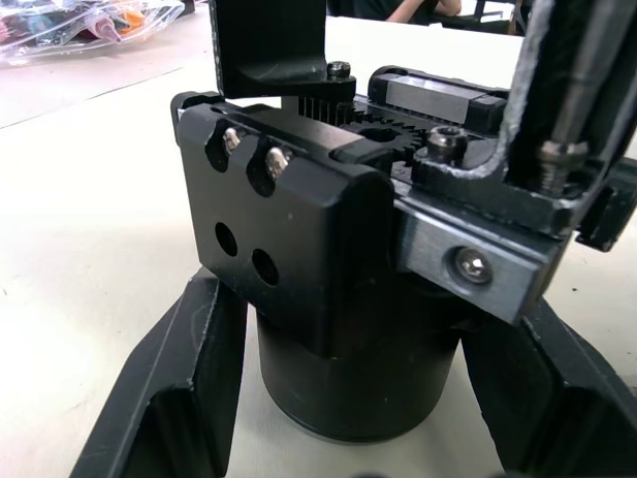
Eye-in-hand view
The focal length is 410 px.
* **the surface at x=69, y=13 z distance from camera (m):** 0.347
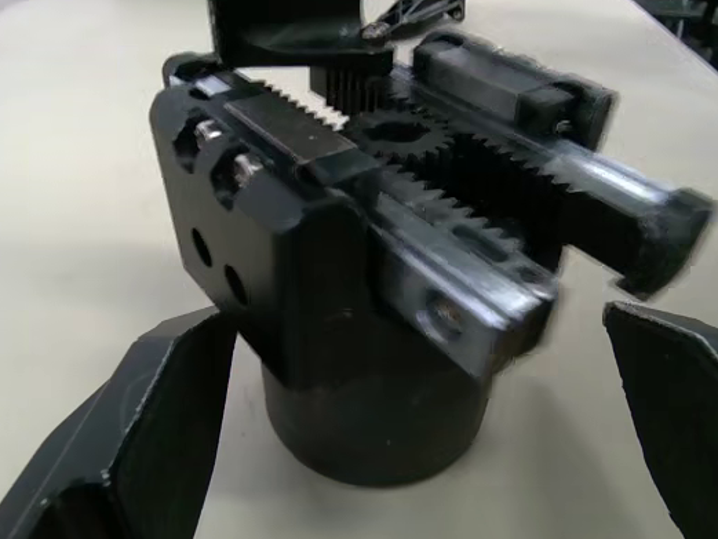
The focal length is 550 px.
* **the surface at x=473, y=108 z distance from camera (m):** 0.086
